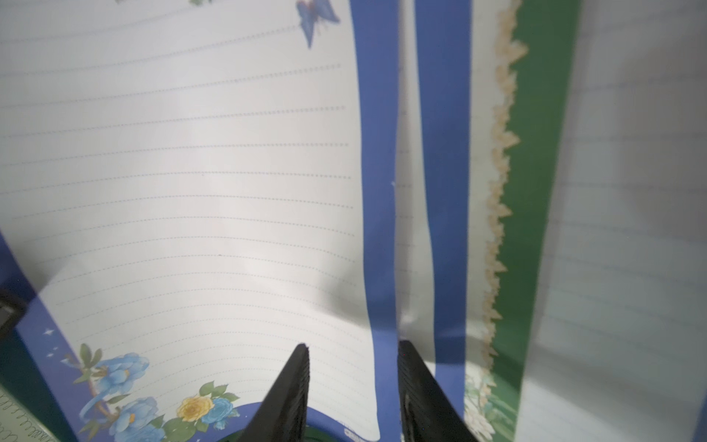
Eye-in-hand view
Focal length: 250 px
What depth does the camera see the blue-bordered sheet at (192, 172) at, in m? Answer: It's 0.094 m away.
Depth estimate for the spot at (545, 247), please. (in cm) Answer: Looks like 6.4 cm.
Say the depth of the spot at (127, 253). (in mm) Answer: It's about 110 mm away.
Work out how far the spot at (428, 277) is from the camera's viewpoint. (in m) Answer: The depth is 0.083 m.
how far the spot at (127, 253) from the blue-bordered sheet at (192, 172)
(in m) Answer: Around 0.053 m.
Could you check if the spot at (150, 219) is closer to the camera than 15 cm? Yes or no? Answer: Yes
